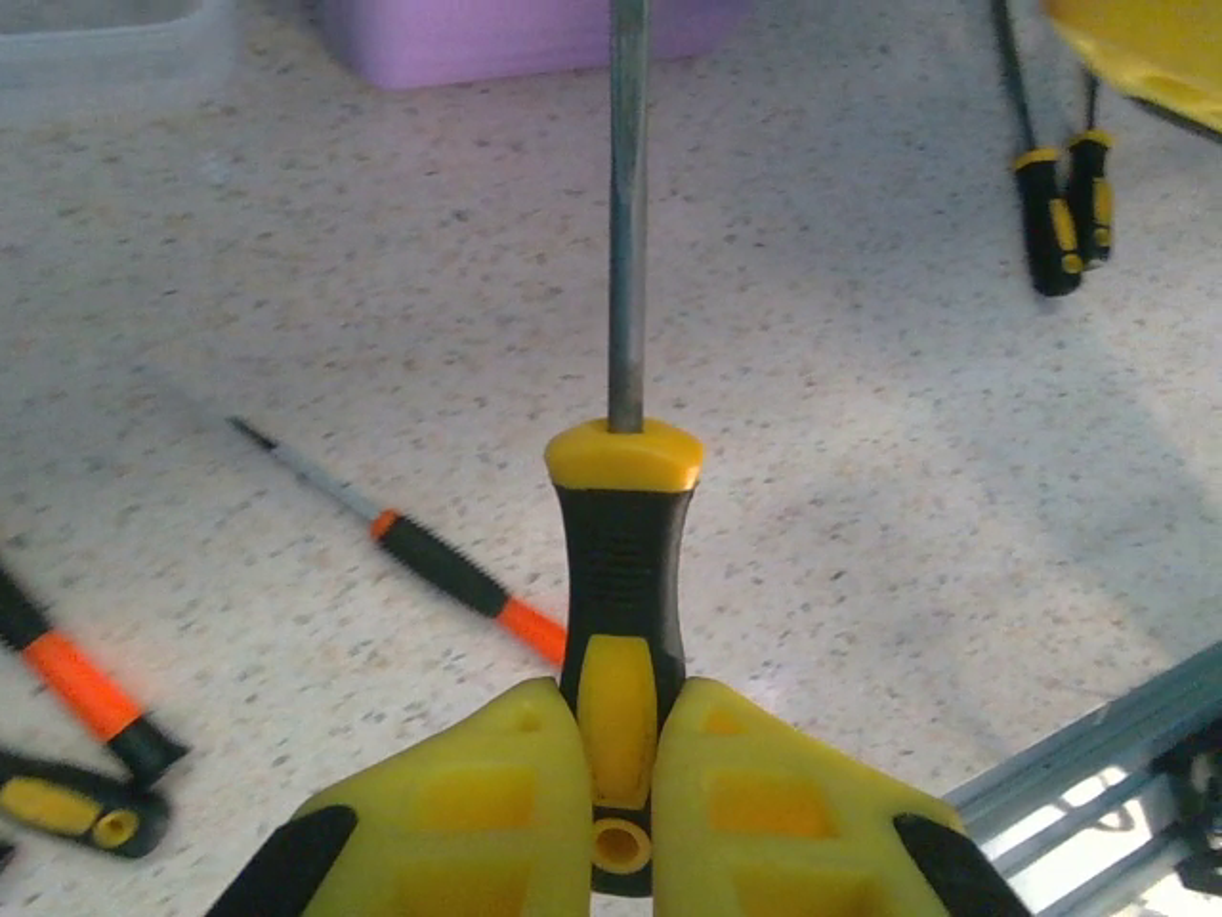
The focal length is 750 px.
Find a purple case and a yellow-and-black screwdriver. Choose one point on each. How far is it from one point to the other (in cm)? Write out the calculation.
Purple case: pixel (401, 42), depth ≈ 20.5 cm
Yellow-and-black screwdriver: pixel (625, 469), depth ≈ 7.8 cm
Offset in the image plane ≈ 13.1 cm
Depth offset = 20.5 - 7.8 = 12.7 cm
Distance = sqrt(offset in the image plane^2 + depth offset^2) = sqrt(13.1^2 + 12.7^2) = 18.2 cm
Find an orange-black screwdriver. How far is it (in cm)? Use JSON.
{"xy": [401, 535], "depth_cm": 22.0}
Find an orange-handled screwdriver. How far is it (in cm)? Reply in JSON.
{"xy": [48, 650], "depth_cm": 19.1}
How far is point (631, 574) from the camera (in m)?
0.08
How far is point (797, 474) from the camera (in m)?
0.27
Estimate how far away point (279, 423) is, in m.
0.22
